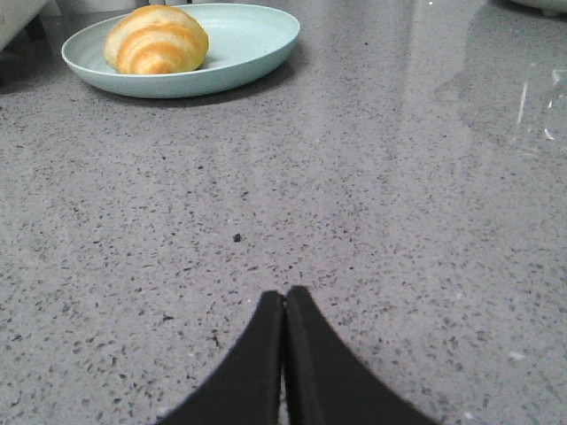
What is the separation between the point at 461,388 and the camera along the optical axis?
14.3cm

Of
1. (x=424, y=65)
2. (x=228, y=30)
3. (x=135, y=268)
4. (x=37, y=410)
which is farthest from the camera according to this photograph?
(x=228, y=30)

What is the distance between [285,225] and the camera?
0.690 feet

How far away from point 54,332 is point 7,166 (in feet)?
0.482

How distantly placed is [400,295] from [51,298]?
0.142 metres

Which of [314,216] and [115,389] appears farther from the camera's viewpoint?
[314,216]

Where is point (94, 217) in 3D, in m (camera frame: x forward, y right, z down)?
(0.222, -0.098, 0.007)

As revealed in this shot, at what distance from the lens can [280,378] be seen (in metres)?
0.077

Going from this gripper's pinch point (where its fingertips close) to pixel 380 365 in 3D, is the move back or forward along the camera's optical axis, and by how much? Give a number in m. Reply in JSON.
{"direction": "forward", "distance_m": 0.033}

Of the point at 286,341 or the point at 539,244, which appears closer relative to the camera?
the point at 286,341

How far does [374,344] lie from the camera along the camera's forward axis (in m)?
0.156

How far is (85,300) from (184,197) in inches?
2.93

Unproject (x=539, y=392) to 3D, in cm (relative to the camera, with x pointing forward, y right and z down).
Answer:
(14.1, 8.1, 6.1)

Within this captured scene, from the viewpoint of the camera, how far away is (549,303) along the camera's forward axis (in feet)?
0.552

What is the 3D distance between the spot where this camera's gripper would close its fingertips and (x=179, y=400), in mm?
55

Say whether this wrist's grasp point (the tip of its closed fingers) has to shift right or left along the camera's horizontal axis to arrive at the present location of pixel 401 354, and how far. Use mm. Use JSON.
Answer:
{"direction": "right", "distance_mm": 40}

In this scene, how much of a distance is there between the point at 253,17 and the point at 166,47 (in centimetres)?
14.8

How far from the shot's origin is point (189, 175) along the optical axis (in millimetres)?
249

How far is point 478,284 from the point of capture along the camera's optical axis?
6.95 inches

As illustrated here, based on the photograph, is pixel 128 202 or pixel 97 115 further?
pixel 97 115

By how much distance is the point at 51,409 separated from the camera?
0.142 meters

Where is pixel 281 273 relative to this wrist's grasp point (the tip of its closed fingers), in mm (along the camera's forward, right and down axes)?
(68, -3, -2)

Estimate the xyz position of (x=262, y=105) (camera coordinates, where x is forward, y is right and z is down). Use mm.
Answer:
(319, -18, -72)

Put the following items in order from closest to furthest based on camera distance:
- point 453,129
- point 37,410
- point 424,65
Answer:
point 37,410 < point 453,129 < point 424,65

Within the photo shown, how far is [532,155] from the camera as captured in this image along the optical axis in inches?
9.81

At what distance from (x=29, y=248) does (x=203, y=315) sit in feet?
0.318

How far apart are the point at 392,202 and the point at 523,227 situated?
0.195 feet
